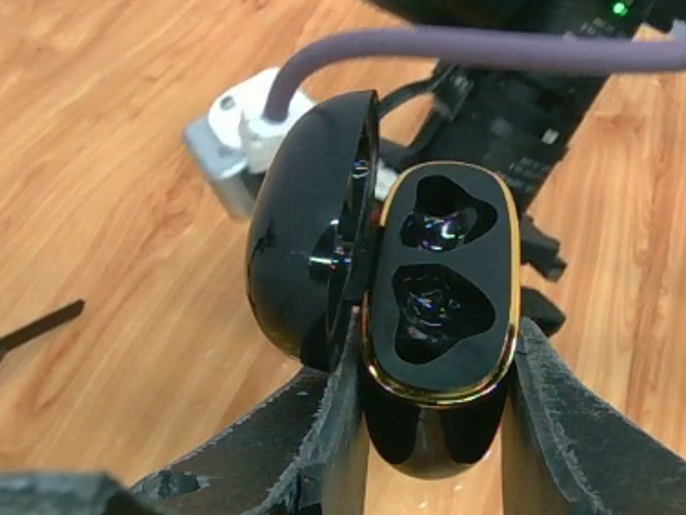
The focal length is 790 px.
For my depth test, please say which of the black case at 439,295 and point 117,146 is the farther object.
point 117,146

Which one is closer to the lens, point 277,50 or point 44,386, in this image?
point 44,386

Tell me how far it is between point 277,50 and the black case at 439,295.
529 mm

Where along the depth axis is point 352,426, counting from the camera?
108 mm

